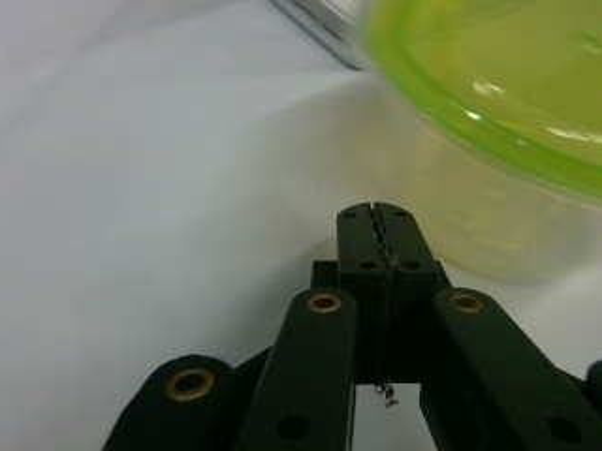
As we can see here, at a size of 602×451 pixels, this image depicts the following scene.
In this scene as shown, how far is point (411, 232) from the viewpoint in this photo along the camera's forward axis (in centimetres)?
9.1

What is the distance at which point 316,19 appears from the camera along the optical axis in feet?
0.61

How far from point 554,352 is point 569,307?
0.02 m

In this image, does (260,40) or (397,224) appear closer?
(397,224)

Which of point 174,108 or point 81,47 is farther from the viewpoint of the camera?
point 81,47

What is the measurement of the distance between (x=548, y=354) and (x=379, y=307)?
62mm

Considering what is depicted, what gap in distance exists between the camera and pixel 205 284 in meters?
0.13

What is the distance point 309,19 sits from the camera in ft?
0.62

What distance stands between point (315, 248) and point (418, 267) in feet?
0.19

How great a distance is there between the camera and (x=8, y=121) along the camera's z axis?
165 mm

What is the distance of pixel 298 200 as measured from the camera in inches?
5.62

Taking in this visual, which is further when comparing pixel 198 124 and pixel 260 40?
pixel 260 40

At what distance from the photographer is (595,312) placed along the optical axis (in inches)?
4.63

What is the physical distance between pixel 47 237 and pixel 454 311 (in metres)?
0.13

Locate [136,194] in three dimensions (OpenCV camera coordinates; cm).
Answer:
(-5.6, -1.1, 14.5)

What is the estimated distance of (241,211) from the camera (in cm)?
14.0

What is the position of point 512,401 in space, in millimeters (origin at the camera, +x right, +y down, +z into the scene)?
(26, 22, 48)
